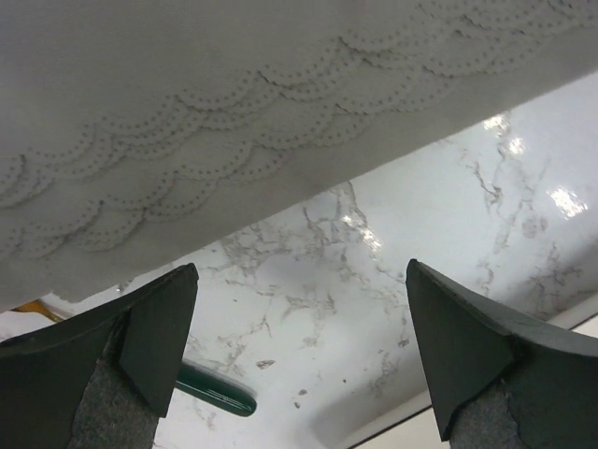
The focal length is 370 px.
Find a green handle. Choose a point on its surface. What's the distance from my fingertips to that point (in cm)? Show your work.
Where the fingertips would meet: pixel (300, 271), depth ≈ 14.9 cm
Green handle: pixel (196, 383), depth ≈ 21.0 cm
Forward = object depth − fingertip depth = 21.0 − 14.9 = 6.1 cm
Right of the fingertips ≈ -6.1 cm
Down from the fingertips ≈ 7.2 cm
Total distance = √(forward² + right² + down²) = √(6.1² + (-6.1)² + 7.2²) = 11.2 cm
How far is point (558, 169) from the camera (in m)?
0.17
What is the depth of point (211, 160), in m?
0.16
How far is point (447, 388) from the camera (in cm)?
10.7
